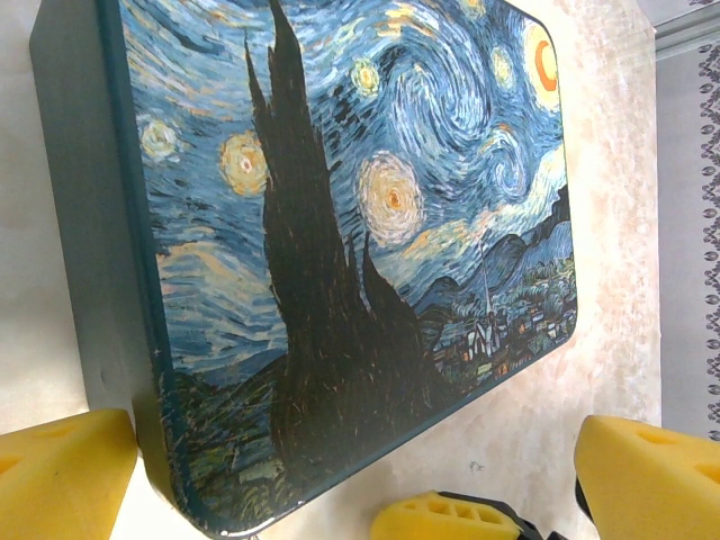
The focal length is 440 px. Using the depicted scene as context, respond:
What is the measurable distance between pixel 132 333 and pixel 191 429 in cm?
2.1

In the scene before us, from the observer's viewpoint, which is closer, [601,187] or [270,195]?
[270,195]

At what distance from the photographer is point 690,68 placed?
63.3 cm

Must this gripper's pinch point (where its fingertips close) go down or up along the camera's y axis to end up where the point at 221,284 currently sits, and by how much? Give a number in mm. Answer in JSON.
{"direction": "up", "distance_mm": 32}

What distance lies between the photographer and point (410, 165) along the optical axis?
115mm

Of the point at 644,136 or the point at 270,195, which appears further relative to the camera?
the point at 644,136

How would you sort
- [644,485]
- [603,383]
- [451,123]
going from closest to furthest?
[644,485]
[451,123]
[603,383]

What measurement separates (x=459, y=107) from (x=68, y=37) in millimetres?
99

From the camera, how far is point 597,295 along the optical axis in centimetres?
41.5

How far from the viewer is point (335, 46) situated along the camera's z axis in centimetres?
9.9

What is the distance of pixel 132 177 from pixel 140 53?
2.1cm

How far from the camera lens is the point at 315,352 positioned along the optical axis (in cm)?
9.3

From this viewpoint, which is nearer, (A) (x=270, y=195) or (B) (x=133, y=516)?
(A) (x=270, y=195)

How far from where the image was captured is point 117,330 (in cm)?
9.0

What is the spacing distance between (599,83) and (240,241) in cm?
48.3

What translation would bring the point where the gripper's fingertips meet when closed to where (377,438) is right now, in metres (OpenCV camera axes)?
(0.005, 0.005, 0.011)

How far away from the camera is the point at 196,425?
7.6 centimetres

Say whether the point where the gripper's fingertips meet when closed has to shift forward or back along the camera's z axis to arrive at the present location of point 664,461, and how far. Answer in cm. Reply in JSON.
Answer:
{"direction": "back", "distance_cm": 2.3}

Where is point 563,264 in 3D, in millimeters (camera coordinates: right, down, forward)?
(85, -4, 177)

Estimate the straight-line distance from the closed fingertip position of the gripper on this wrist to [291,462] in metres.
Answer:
0.014

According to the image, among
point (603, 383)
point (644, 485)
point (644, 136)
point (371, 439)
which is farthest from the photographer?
point (644, 136)

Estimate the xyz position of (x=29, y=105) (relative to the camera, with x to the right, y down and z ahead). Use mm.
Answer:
(-90, -47, 122)

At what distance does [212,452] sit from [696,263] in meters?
0.730

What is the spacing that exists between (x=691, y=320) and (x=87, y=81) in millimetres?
740

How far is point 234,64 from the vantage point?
83mm

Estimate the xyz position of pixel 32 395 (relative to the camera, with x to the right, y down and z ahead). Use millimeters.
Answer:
(-88, 33, 120)

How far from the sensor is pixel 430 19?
12.2 cm
